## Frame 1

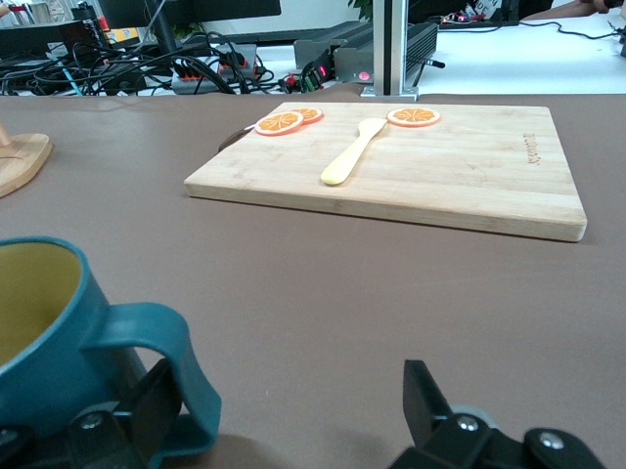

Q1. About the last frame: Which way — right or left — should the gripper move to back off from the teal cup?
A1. right

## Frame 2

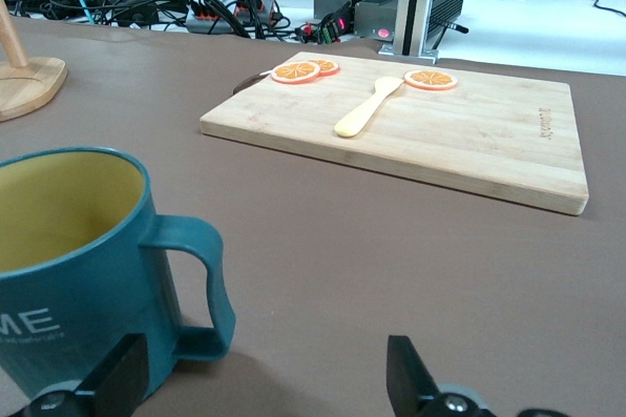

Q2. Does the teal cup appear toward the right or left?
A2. left

